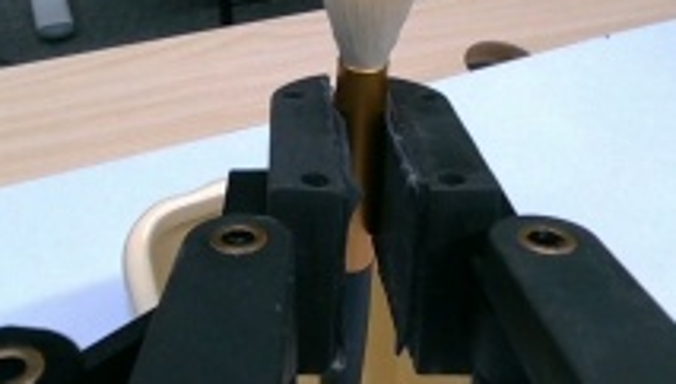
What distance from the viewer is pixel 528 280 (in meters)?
0.070

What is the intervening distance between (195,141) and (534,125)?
0.575 feet

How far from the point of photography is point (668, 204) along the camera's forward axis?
338 millimetres

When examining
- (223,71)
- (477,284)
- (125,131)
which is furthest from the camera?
(223,71)

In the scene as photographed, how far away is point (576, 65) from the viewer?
39.7 cm

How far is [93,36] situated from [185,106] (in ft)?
3.520

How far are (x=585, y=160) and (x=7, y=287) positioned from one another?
0.271 meters

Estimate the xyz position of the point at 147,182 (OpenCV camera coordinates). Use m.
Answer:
(-0.085, -0.004, 0.304)

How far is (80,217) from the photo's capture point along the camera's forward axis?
0.288 metres

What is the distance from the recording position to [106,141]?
1.119ft

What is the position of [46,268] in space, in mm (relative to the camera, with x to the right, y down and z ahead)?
(-116, 30, 271)

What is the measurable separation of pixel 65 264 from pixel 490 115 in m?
0.218

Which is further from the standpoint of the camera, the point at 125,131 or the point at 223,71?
the point at 223,71

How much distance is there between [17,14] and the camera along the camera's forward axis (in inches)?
53.17

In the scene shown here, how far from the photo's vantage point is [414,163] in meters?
0.088

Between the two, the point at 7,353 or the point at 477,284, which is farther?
the point at 477,284

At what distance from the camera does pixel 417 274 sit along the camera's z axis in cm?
8.6

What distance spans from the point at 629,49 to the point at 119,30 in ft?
3.746

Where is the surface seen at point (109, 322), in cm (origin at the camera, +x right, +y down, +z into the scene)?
(-8.6, 4.9, 26.0)

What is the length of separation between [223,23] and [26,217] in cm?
92.0

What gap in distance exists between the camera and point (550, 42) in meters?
0.446

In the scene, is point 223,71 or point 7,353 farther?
point 223,71

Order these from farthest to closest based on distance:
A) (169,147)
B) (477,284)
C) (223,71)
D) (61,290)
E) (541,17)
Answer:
(541,17), (223,71), (169,147), (61,290), (477,284)
